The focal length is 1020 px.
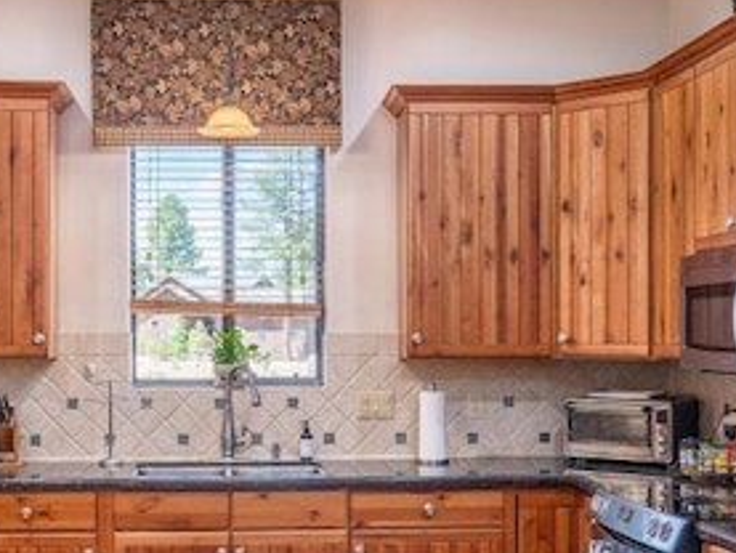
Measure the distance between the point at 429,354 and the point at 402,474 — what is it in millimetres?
543

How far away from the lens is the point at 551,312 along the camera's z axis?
4.31 meters

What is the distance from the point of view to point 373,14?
4622 millimetres

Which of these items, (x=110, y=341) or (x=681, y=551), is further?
(x=110, y=341)

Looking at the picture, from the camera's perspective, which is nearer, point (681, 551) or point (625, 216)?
point (681, 551)

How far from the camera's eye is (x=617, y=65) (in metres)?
4.76

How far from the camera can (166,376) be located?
4416 mm

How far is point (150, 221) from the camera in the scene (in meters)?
4.47

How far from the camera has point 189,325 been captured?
445cm

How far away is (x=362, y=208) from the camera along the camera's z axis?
4567 millimetres

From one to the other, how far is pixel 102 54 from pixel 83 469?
178 centimetres

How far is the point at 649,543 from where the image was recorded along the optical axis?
10.4 ft

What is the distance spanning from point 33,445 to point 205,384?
2.60 ft

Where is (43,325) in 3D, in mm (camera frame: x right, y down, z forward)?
(-1298, 195, 3986)

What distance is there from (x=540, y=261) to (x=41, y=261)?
80.0 inches

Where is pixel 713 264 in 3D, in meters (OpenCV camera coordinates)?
(1.12, -0.03, 3.53)

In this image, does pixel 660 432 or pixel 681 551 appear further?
pixel 660 432

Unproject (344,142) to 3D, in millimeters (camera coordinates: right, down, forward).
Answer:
(-115, -583, 4570)

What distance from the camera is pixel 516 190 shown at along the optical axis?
170 inches

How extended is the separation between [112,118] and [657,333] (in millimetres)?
2400

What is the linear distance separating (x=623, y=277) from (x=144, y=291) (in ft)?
6.51
